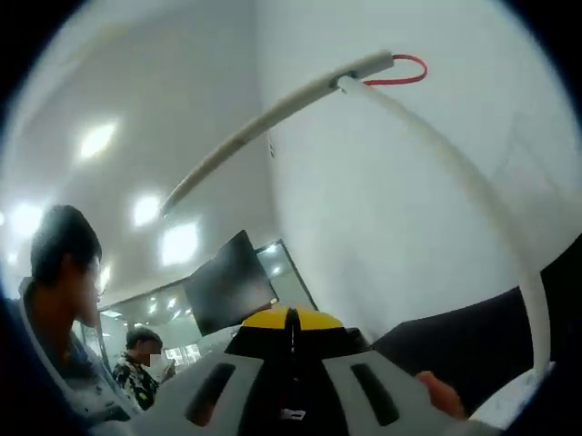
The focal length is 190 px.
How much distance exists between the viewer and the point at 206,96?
2.829 ft

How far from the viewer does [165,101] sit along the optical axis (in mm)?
753

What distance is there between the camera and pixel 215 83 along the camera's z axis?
32.65 inches

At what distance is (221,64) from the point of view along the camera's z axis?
759mm

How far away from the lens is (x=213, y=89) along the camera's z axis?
84.9 centimetres

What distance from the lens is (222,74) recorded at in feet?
2.648
